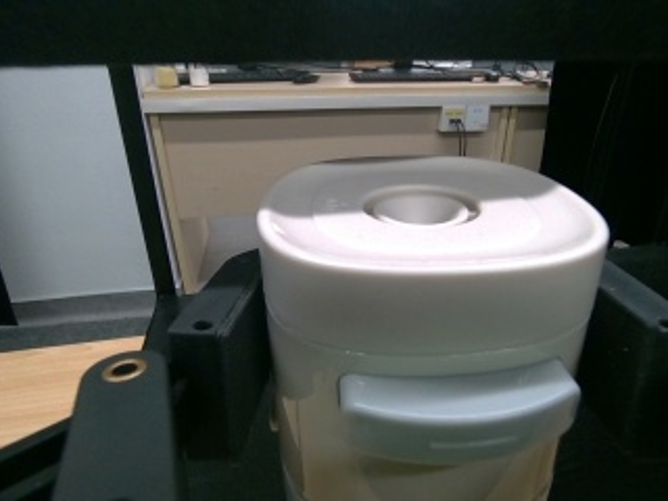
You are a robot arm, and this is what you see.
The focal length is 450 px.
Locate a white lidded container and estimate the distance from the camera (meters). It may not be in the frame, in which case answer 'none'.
(431, 314), 0.06 m

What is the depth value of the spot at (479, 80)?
1.62 m

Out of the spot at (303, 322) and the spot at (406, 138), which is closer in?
The spot at (303, 322)

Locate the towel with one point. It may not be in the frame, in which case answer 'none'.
none

